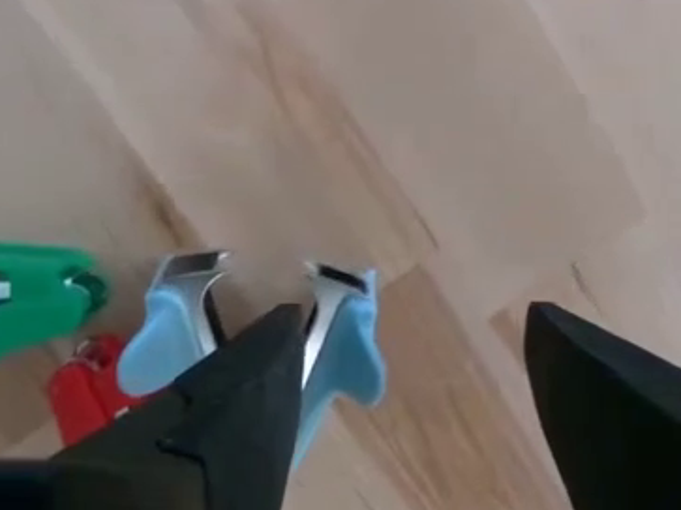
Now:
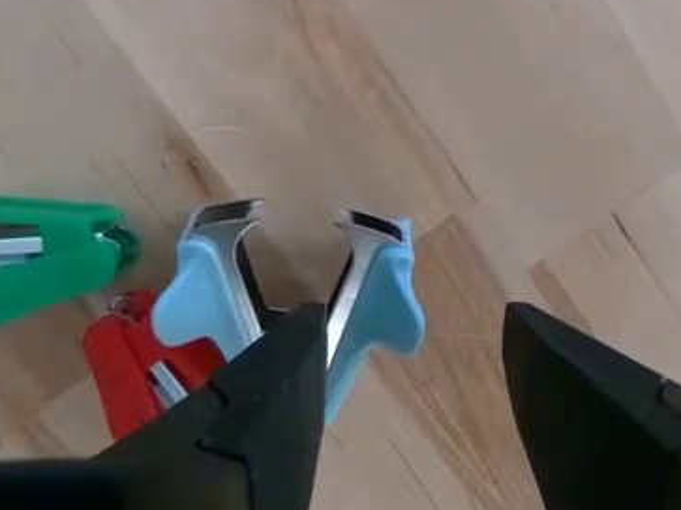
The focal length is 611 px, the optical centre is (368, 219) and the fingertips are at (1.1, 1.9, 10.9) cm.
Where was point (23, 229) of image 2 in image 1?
out of view
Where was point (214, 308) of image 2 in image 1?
[182, 357]
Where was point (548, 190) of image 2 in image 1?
[509, 241]
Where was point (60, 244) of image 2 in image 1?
[29, 290]
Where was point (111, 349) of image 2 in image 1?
[76, 395]
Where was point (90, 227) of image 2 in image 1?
[60, 273]
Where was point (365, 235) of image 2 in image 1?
[330, 287]
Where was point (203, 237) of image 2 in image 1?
[172, 287]
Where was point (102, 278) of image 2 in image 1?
[69, 324]
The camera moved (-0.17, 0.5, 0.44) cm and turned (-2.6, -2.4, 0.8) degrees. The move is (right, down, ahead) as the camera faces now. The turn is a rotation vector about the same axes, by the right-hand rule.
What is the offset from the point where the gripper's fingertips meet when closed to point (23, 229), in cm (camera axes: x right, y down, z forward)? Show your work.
In image 1: out of view, so can't triangulate
Depth ~ 13.1 cm
Right of the camera = (x - centre x) * depth / focal length = (23 - 368) * 13.1 / 611 = -7.4 cm
Down from the camera = (y - centre y) * depth / focal length = (229 - 219) * 13.1 / 611 = 0.2 cm
From the fingertips = (right, down, depth) - fingertips = (-7.4, 0.2, 13.1) - (1.1, 1.9, 10.9) = (-8.5, -1.7, 2.2) cm
Would closing now pinch that exact spot? no
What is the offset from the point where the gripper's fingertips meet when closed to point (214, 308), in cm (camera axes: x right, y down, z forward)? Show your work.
In image 1: (182, 357)
Lens distortion: small
Without the rotation = (182, 357) rotated by (2.6, 2.4, -0.8) degrees = (213, 329)
Disparity in y = 329 - 308 = 21 px
Pixels from centre = 329 - 219 = 110 px
Depth = (focal length * move down - pixels from centre * move ahead) / disparity = (611 * 0.5 - 110 * 0.44) / 21 = (305.5 - 48.4) / 21 = 257.1 / 21 = 12.2 cm
Right of the camera = (x - centre x) * depth / focal length = (214 - 368) * 12.2 / 611 = -3.1 cm
Down from the camera = (y - centre y) * depth / focal length = (308 - 219) * 12.2 / 611 = 1.8 cm
From the fingertips = (right, down, depth) - fingertips = (-3.1, 1.8, 12.2) - (1.1, 1.9, 10.9) = (-4.2, -0.1, 1.3) cm
Would closing now pinch that exact spot? maybe
